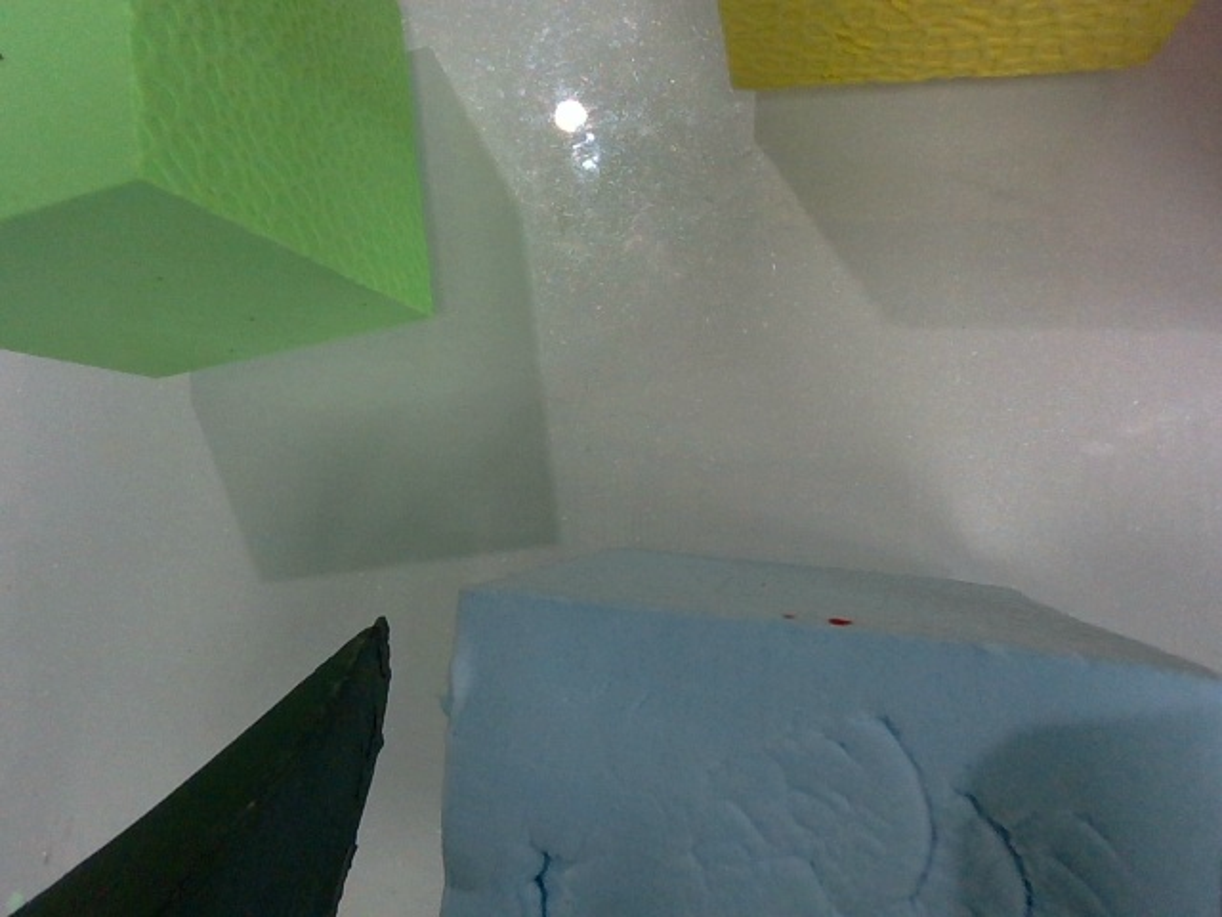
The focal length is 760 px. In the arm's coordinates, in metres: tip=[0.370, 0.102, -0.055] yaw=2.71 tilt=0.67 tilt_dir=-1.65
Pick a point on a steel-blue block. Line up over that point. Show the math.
Steel-blue block: at (820, 763)
Going straight down, the gripper lands at: (673, 638)
Offset right in the image ≈ 0.019 m
Offset up in the image ≈ -0.006 m
Image right, in the arm's axes = (cos(yaw), sin(yaw)) = (cos(2.71), sin(2.71)) = (-0.908, 0.418)
Image up, in the arm's axes = (-sin(yaw), cos(yaw)) = (-0.418, -0.908)
Move = offset right · image right + offset up · image up = 0.019 · (-0.908, 0.418) + (-0.006) · (-0.418, -0.908) = (-0.015, 0.013) m
New position = tip + move = (0.370, 0.102) + (-0.015, 0.013) = (0.355, 0.115) m
Length of the move = √((-0.015)² + 0.013²) = 0.01985 m
Lined up already (within 0.02 m)? 0.01985 < 0.02, so yes
